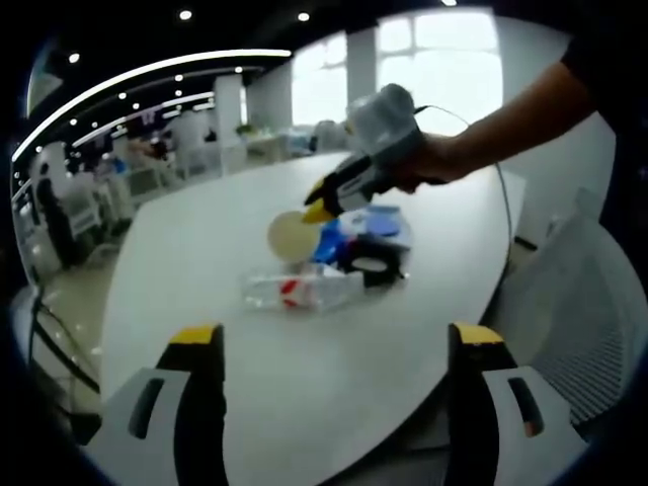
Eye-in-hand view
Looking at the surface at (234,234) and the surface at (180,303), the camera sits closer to the surface at (180,303).
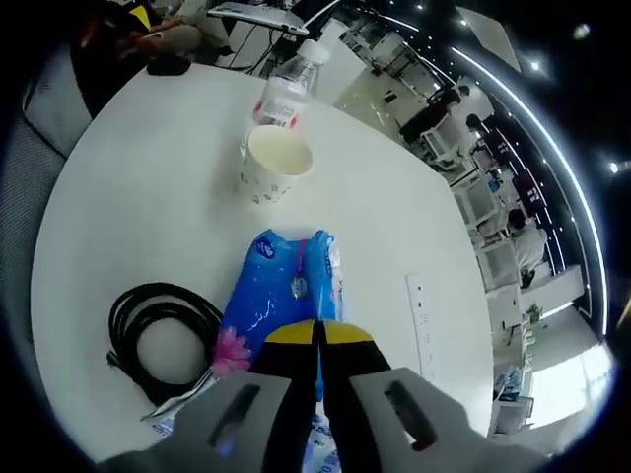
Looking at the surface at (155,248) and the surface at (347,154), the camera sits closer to the surface at (155,248).
